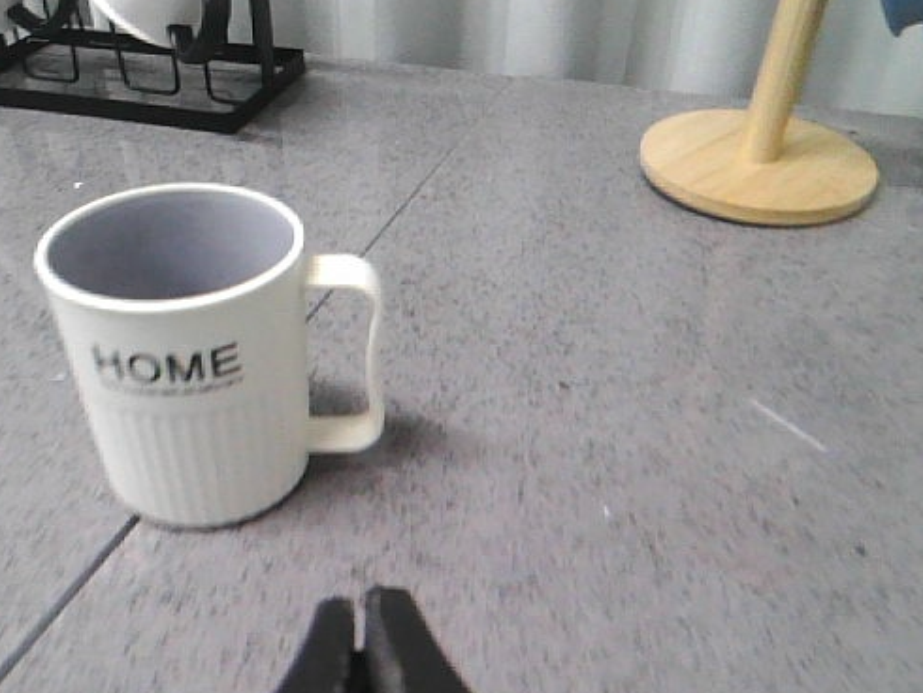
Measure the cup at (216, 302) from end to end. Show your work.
Physical span ~ 11.4 cm
Endpoints: (176, 185), (282, 495)
Apparent span = sqrt((282 - 176)**2 + (495 - 185)**2) = 328 px
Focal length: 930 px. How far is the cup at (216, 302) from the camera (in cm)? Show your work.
Depth = focal length * physical span / apparent span = 930 * 11.4 / 328 = 32.3 cm
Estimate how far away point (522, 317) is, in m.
0.429
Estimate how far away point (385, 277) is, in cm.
46.0
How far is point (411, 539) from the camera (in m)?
0.322
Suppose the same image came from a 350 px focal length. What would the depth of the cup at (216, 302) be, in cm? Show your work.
Depth = focal length * physical span / apparent span = 350 * 11.4 / 328 = 12.2 cm
